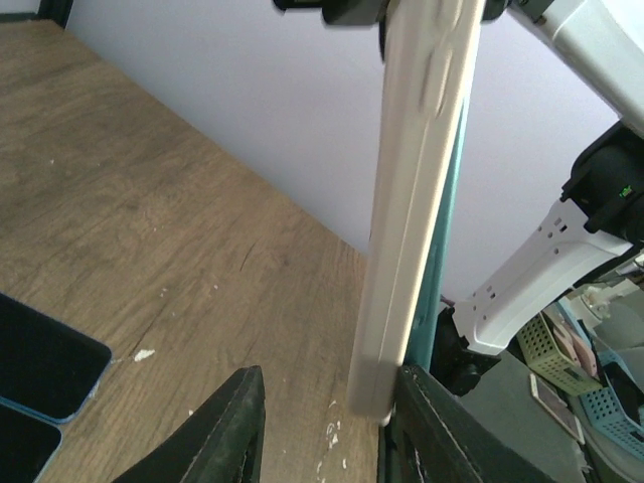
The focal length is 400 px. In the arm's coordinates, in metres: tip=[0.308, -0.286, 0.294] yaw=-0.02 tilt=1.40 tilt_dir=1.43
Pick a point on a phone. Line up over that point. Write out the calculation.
Phone: at (52, 364)
Where the gripper would land: (328, 388)
Offset right in the picture ≈ -0.072 m
Offset up in the picture ≈ 0.134 m
Picture right, in the arm's axes = (cos(yaw), sin(yaw)) = (cos(-0.02), sin(-0.02)) = (1.000, -0.020)
Picture up, in the arm's axes = (-sin(yaw), cos(yaw)) = (0.020, 1.000)
Move = offset right × picture right + offset up × picture up = -0.072 × (1.000, -0.020) + 0.134 × (0.020, 1.000) = (-0.069, 0.135) m
Goal = tip + move = (0.308, -0.286) + (-0.069, 0.135) = (0.239, -0.151) m
Distance to move = √((-0.069)² + 0.135²) = 0.152 m
Lined up before the move (within 0.02 m)? 0.152 ≥ 0.02, so no
